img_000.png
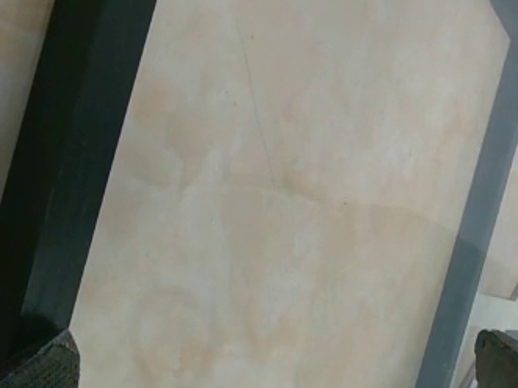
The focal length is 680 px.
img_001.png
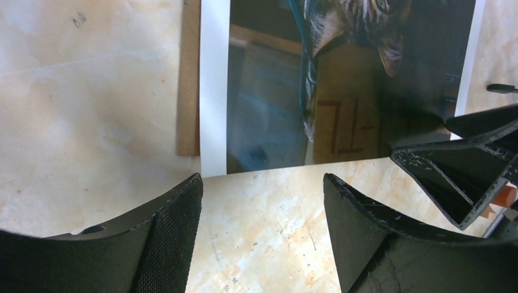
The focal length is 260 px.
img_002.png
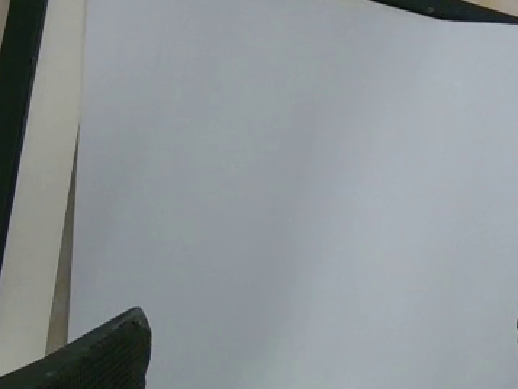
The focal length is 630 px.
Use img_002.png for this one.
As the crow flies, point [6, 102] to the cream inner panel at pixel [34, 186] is 4.8 cm.
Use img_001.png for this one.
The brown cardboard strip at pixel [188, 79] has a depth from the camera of 14.0 cm.
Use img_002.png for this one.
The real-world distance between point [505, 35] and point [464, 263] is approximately 18.7 cm.
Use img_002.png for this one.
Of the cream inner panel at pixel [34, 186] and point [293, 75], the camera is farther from point [293, 75].
